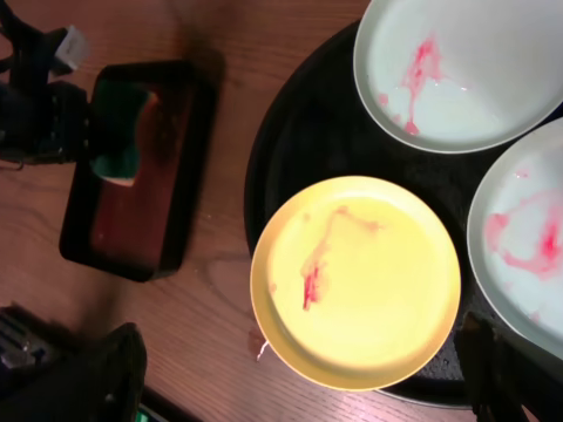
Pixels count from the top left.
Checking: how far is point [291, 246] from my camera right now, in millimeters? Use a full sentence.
Looking through the camera, point [291, 246] is about 382 millimeters away.
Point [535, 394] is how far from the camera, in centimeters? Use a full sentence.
In this image, the depth of point [535, 394] is roughly 6.7 centimeters.
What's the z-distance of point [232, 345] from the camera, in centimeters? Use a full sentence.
Looking through the camera, point [232, 345] is about 41.9 centimeters away.
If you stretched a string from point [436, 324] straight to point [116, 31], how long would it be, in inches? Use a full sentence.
Taking depth into account, point [436, 324] and point [116, 31] are 24.1 inches apart.
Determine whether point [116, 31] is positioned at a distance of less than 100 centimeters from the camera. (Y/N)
Y.
